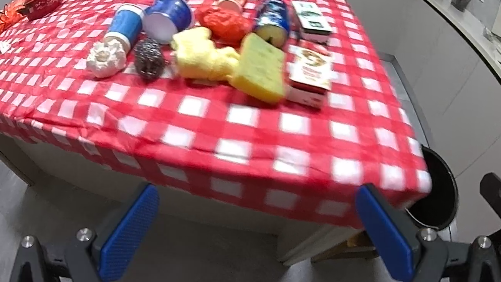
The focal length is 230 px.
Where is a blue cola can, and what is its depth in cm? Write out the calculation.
Pixel: (271, 25)
Edge pixels: (254, 19), (289, 24)
Span in the image = sqrt((289 - 254)**2 + (24 - 19)**2) = 35 px
Real span ~ 5.5 cm
Depth = focal length * real span / span in the image = 230 * 5.5 / 35 = 36.1 cm
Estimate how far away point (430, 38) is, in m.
1.34
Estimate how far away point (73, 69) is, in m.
0.33
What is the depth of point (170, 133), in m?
0.25
